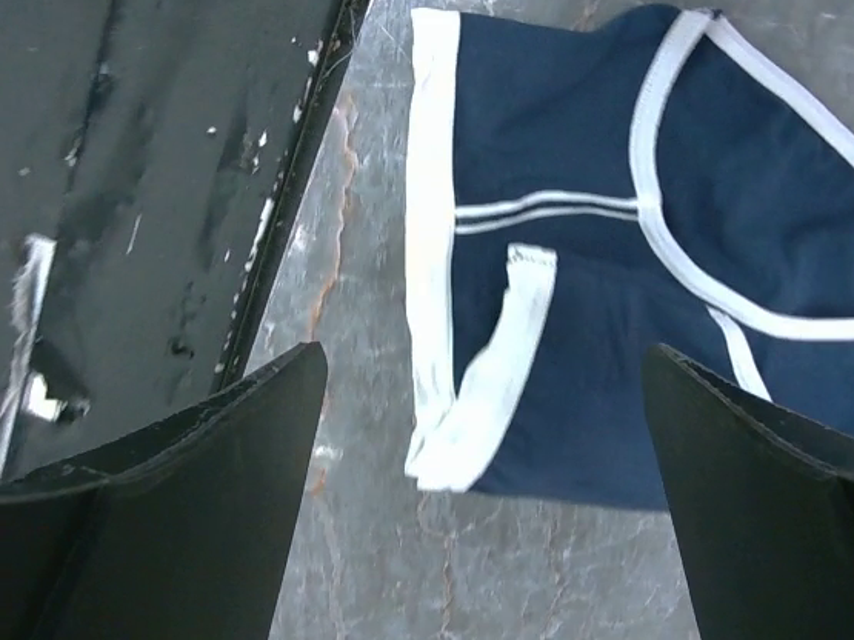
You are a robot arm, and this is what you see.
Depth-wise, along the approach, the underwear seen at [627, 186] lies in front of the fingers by 3.1 in.
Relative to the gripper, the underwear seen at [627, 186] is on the right.
